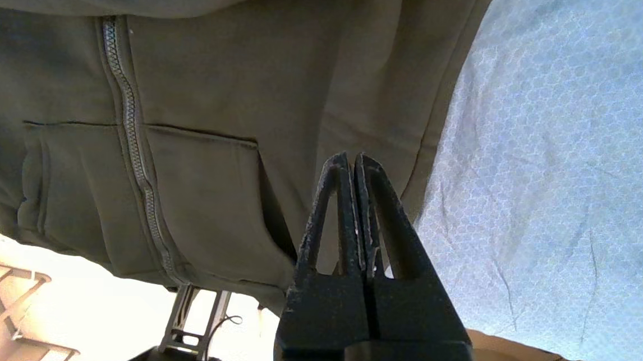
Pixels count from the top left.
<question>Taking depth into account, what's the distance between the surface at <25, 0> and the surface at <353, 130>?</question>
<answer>19.8 cm</answer>
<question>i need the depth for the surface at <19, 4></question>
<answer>19.9 cm</answer>
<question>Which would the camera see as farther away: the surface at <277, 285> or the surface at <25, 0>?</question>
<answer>The surface at <277, 285></answer>
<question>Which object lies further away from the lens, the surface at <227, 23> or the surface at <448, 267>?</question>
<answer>The surface at <448, 267></answer>
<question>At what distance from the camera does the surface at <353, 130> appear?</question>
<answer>22.3 cm</answer>
